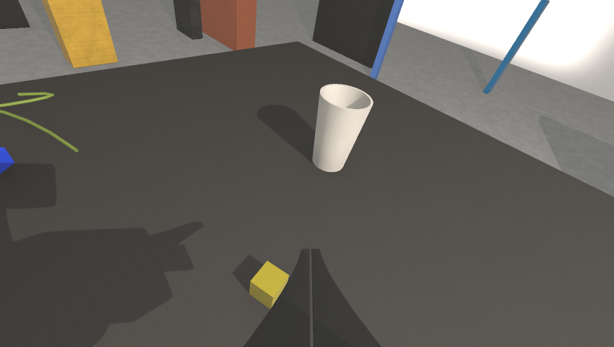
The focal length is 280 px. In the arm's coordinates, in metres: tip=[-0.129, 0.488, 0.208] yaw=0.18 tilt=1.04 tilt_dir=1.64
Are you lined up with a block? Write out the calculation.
Block: at (268, 284)
Spot straight below the gripper: (285, 328)
Offset right in the image ≈ -0.020 m
Offset up in the image ≈ 0.025 m
Image right, in the arm's axes = (cos(yaw), sin(yaw)) = (cos(0.18), sin(0.18)) = (0.984, 0.179)
Image up, in the arm's axes = (-sin(yaw), cos(yaw)) = (-0.179, 0.984)
Move = offset right × image right + offset up × image up = -0.020 × (0.984, 0.179) + 0.025 × (-0.179, 0.984) = (-0.024, 0.021) m
New position = tip + move = (-0.129, 0.488) + (-0.024, 0.021) = (-0.153, 0.509) m
Length of the move = √((-0.024)² + 0.021²) = 0.032 m
Lined up (within 0.02 m)? 0.032 ≥ 0.02, so no
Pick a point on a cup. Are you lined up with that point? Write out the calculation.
Cup: at (338, 124)
Spot straight below the gripper: (285, 328)
Offset right in the image ≈ 0.043 m
Offset up in the image ≈ 0.203 m
Image right, in the arm's axes = (cos(yaw), sin(yaw)) = (cos(0.18), sin(0.18)) = (0.984, 0.179)
Image up, in the arm's axes = (-sin(yaw), cos(yaw)) = (-0.179, 0.984)
Move = offset right × image right + offset up × image up = 0.043 × (0.984, 0.179) + 0.203 × (-0.179, 0.984) = (0.006, 0.207) m
New position = tip + move = (-0.129, 0.488) + (0.006, 0.207) = (-0.123, 0.695) m
Length of the move = √(0.006² + 0.207²) = 0.207 m
Lined up (within 0.02 m)? 0.207 ≥ 0.02, so no
